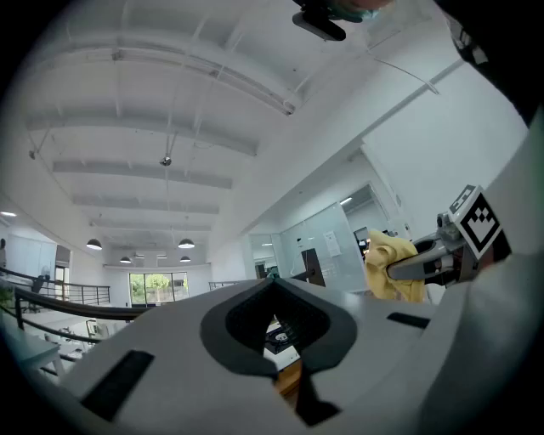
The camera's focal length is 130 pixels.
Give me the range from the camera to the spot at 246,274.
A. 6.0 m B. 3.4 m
B. 3.4 m
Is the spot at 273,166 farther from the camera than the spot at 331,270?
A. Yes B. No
B. No
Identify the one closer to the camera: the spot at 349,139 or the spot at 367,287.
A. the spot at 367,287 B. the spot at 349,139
B. the spot at 349,139
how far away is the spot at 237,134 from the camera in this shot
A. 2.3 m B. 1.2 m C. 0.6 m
A. 2.3 m
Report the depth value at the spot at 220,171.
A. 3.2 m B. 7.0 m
A. 3.2 m
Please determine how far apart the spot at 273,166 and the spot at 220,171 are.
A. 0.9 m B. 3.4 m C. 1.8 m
C. 1.8 m
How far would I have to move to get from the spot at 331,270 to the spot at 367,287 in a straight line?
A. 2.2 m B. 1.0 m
B. 1.0 m
